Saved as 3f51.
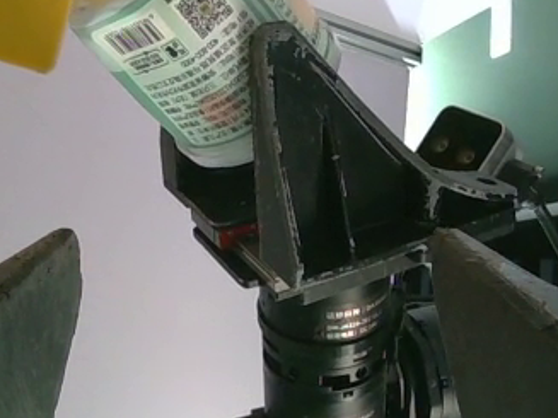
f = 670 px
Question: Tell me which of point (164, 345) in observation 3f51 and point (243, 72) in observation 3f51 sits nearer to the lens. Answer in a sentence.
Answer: Comparing point (164, 345) in observation 3f51 with point (243, 72) in observation 3f51, the nearer to the camera is point (243, 72) in observation 3f51.

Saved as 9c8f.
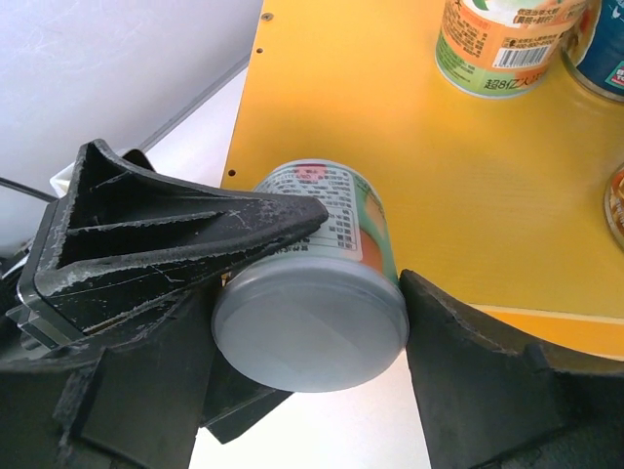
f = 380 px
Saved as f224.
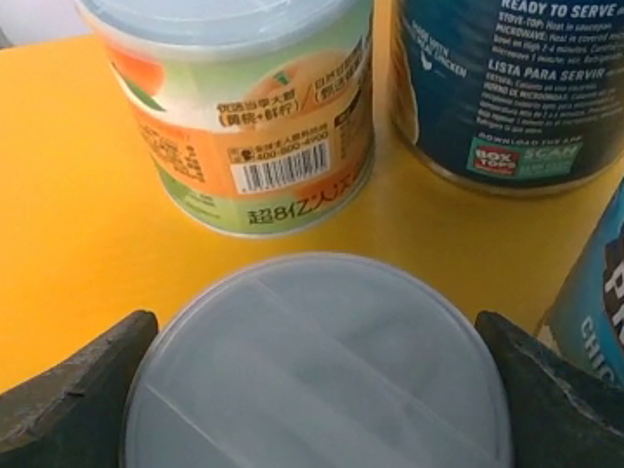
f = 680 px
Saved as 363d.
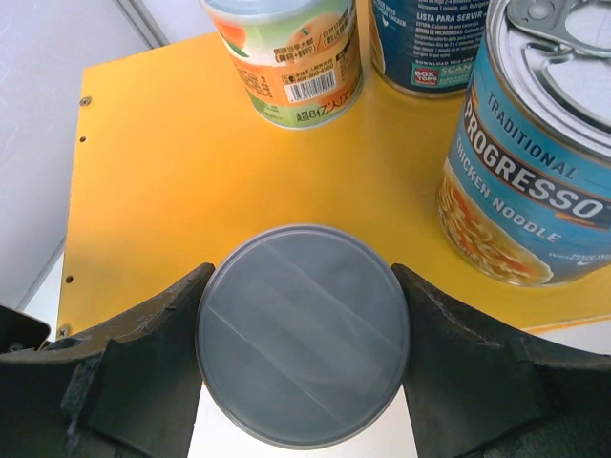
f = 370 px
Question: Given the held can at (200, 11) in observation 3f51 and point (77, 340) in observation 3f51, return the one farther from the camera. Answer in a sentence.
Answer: From the camera's viewpoint, the farther of the held can at (200, 11) in observation 3f51 and point (77, 340) in observation 3f51 is point (77, 340) in observation 3f51.

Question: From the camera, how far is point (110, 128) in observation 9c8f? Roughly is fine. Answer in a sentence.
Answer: From the lens, point (110, 128) in observation 9c8f is about 26 inches away.

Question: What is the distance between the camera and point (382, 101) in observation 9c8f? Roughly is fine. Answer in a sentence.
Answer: Point (382, 101) in observation 9c8f has a depth from the camera of 10 inches.

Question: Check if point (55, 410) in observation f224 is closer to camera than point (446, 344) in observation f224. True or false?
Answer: True.

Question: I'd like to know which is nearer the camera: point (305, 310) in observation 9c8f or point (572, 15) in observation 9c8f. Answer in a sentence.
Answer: Looking at point (305, 310) in observation 9c8f and point (572, 15) in observation 9c8f, what sits nearer the lens is point (305, 310) in observation 9c8f.

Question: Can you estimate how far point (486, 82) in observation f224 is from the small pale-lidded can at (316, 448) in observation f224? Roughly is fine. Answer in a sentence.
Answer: The direct distance between the small pale-lidded can at (316, 448) in observation f224 and point (486, 82) in observation f224 works out to 4 inches.

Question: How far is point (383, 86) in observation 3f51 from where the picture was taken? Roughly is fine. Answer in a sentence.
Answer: The range from the camera to point (383, 86) in observation 3f51 is 39 inches.

